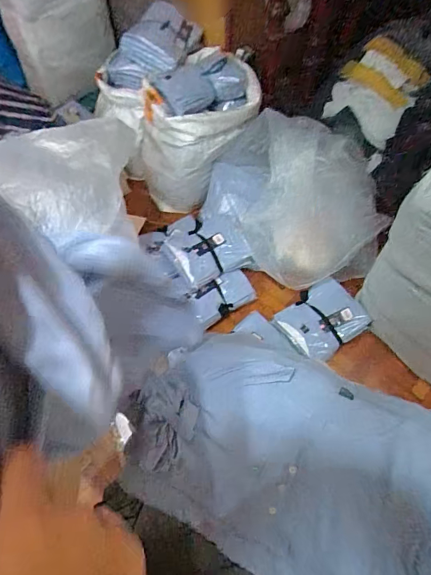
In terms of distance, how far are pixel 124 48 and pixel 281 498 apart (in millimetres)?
1505

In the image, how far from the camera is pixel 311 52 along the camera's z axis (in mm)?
1627

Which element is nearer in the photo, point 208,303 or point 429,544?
point 429,544

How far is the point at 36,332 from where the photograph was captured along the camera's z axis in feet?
0.96

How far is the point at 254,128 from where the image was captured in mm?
1339

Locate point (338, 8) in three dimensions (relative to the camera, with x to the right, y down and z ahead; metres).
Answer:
(0.442, -0.999, 1.442)

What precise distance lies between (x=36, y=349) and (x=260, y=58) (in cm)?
168.9

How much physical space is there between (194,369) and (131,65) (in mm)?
1226

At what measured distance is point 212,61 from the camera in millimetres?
1351

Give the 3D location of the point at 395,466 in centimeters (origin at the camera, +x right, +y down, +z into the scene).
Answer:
(27.1, 27.0, 60.6)

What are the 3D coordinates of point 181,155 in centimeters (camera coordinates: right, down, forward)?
(-11.8, -45.4, 138.8)

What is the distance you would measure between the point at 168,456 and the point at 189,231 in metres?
0.91

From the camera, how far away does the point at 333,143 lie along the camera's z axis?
123.5 cm

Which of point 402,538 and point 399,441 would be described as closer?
point 402,538

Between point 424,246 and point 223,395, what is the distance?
2.120 feet

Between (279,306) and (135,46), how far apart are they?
1.04 m

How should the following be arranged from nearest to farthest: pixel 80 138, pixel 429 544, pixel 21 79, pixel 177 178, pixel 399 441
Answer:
pixel 429 544 → pixel 399 441 → pixel 80 138 → pixel 177 178 → pixel 21 79

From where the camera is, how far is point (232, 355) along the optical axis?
0.71 m

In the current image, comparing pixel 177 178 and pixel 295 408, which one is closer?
pixel 295 408

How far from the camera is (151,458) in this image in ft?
2.13

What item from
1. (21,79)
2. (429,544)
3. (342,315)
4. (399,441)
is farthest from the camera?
(21,79)

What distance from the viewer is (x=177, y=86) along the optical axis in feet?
4.32

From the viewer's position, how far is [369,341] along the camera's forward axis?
4.293 feet
